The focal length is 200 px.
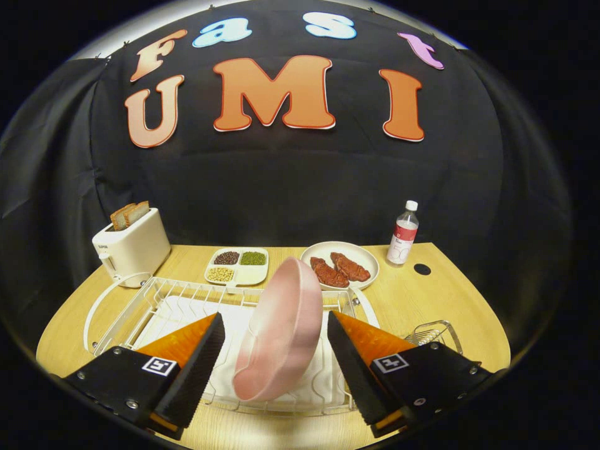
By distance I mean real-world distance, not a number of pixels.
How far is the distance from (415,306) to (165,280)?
517 millimetres

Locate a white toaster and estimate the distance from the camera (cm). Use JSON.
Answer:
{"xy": [134, 247], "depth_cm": 34.7}

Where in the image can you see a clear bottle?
(402, 234)

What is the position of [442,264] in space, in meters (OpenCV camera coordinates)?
(0.447, 0.128, 0.508)

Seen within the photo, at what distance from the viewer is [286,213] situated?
63.5 cm

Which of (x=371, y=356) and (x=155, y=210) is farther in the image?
(x=155, y=210)

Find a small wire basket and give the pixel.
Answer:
[434, 334]

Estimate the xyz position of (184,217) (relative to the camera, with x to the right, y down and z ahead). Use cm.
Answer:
(-40.6, -3.6, 63.9)

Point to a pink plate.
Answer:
(280, 331)

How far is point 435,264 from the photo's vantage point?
511 millimetres

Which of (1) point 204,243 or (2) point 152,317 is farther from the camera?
(1) point 204,243

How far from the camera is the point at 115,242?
299mm

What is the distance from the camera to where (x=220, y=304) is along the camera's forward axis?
1.138ft

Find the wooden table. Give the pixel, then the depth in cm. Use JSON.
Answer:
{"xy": [430, 294], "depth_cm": 38.7}

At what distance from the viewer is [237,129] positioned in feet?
1.673

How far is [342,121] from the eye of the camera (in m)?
0.506

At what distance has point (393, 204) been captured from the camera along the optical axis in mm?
622

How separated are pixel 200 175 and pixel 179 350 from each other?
2.013 feet

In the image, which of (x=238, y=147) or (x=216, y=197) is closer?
(x=238, y=147)

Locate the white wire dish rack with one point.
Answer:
(168, 294)

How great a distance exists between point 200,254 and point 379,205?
1.890 feet

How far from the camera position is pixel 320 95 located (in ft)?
1.527

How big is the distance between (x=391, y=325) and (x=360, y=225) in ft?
1.319
